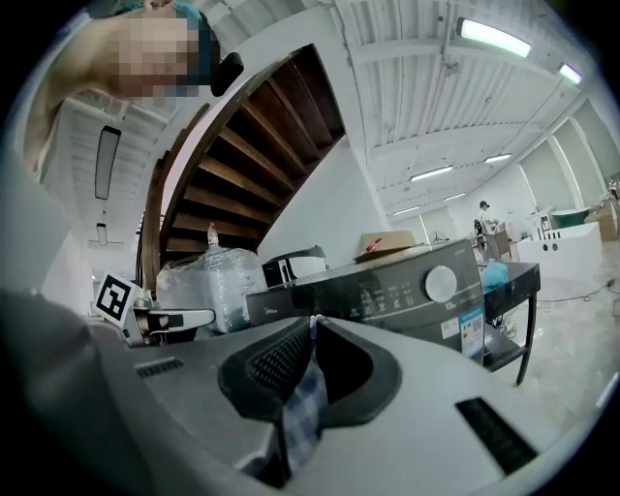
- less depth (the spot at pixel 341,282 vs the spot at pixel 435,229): the spot at pixel 341,282
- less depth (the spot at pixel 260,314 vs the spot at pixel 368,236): the spot at pixel 260,314
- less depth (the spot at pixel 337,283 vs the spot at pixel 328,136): the spot at pixel 337,283
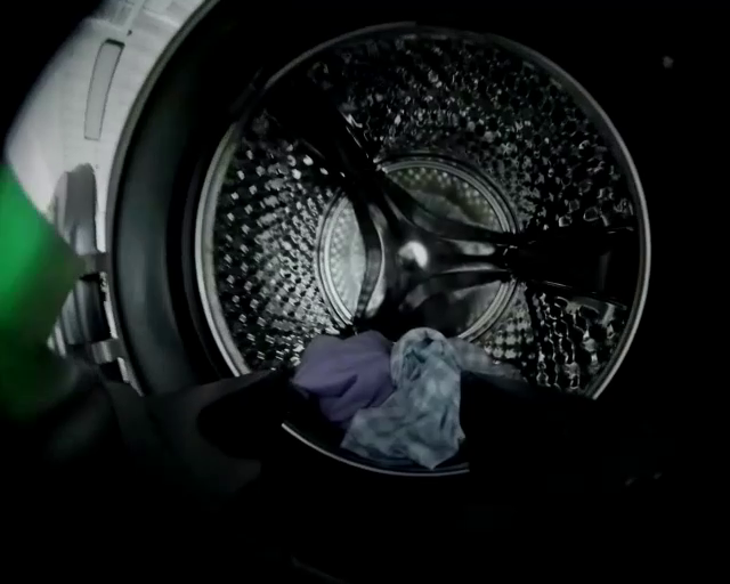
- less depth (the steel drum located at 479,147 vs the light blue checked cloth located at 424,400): the light blue checked cloth
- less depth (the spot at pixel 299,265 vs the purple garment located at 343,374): the purple garment located at 343,374
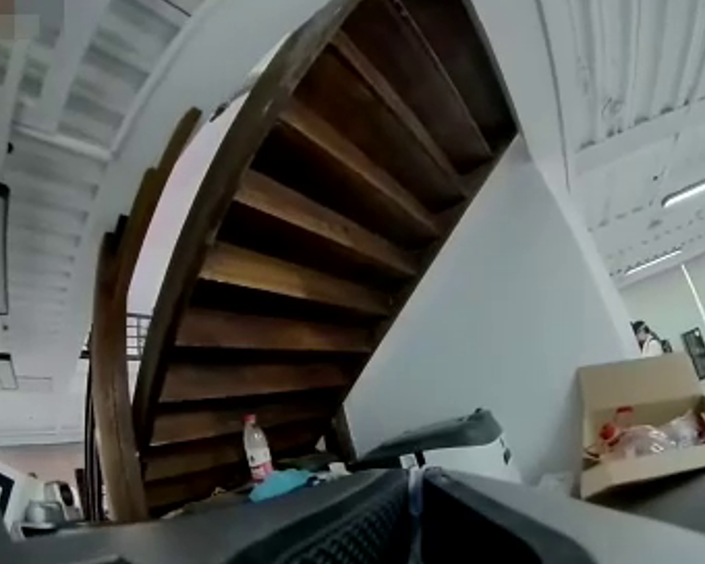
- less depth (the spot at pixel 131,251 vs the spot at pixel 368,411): the spot at pixel 131,251
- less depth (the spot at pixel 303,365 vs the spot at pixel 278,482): the spot at pixel 278,482
